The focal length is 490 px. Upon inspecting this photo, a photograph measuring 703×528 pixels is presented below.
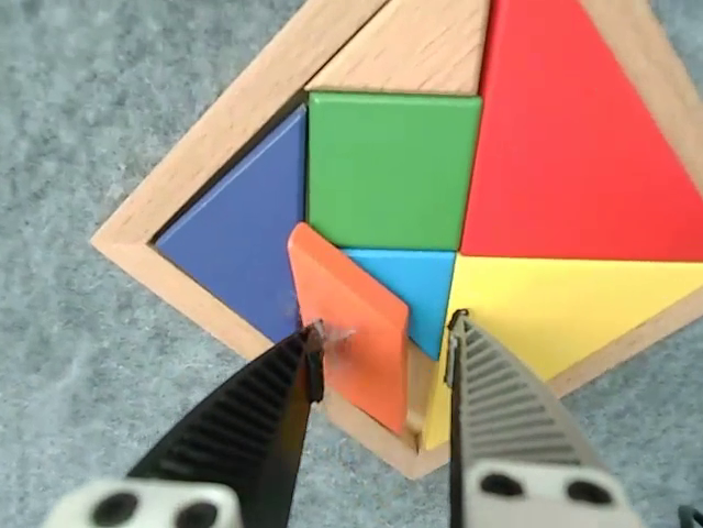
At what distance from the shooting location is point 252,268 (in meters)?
0.121

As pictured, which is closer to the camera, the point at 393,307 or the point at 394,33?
the point at 394,33

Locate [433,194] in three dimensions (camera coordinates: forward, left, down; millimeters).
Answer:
(110, -18, -16)

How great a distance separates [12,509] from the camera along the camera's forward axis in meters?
0.179

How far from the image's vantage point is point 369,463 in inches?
6.63

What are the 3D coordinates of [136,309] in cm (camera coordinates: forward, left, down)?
(13.6, 5.9, 1.2)

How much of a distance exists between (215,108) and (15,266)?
72 millimetres

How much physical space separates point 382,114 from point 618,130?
5.0cm

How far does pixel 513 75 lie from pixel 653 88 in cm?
2.9

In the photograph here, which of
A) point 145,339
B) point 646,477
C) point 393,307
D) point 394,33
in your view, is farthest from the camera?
point 646,477

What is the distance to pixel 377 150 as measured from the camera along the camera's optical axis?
4.15 inches

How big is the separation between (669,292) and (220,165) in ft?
0.370

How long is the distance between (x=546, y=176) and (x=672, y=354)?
0.260 ft

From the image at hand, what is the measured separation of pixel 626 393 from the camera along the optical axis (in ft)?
0.508

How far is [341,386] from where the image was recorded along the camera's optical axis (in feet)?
0.458

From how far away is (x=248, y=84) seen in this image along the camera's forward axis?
100mm

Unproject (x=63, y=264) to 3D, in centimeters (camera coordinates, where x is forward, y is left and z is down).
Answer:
(12.9, 7.5, 0.0)

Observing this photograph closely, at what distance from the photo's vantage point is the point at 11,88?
0.108 metres

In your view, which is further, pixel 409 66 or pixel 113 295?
pixel 113 295

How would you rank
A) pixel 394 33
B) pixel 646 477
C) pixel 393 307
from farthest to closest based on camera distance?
pixel 646 477, pixel 393 307, pixel 394 33

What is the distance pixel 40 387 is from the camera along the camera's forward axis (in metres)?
0.150

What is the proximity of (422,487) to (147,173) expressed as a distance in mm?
136

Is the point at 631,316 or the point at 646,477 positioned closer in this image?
the point at 631,316
